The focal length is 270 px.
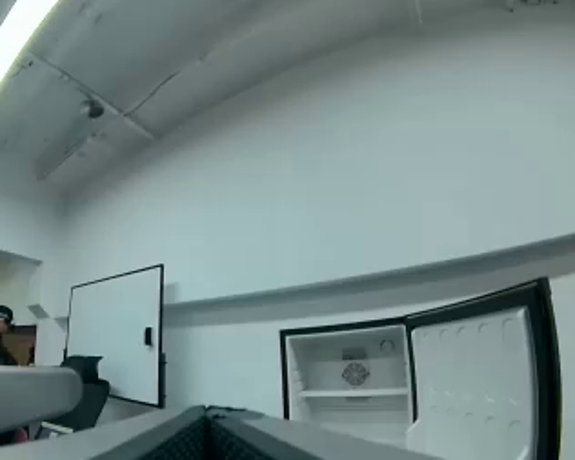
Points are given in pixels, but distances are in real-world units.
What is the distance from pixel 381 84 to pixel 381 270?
1153 millimetres

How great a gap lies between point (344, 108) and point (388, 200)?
26.95 inches

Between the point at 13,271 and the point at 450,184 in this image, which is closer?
the point at 450,184

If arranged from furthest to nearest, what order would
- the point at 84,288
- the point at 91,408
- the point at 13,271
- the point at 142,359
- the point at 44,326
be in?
1. the point at 13,271
2. the point at 44,326
3. the point at 84,288
4. the point at 142,359
5. the point at 91,408

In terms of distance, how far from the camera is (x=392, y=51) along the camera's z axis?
1.761 meters

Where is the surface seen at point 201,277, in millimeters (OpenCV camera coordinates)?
(-538, 296, 1654)

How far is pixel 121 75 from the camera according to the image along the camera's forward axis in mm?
1891

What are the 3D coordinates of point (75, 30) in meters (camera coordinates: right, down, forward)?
(-1.398, -1.566, 1.429)

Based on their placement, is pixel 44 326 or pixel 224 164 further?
pixel 44 326

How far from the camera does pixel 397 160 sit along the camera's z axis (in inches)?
58.57

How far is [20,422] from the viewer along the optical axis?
2.40 inches

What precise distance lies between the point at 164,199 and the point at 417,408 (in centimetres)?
206.8

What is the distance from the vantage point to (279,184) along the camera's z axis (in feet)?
5.562

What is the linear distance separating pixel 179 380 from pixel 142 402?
0.330 meters

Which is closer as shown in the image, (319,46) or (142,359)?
(142,359)

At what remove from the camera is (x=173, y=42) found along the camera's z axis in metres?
1.794

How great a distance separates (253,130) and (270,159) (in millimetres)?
324

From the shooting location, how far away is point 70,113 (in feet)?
6.894

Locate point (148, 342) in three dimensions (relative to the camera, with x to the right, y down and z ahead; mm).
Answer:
(-821, 683, 1415)

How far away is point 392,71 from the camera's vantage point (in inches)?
67.07

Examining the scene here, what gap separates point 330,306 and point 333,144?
923 millimetres

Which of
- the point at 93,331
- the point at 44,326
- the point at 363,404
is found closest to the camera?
the point at 363,404

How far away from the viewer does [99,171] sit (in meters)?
2.694
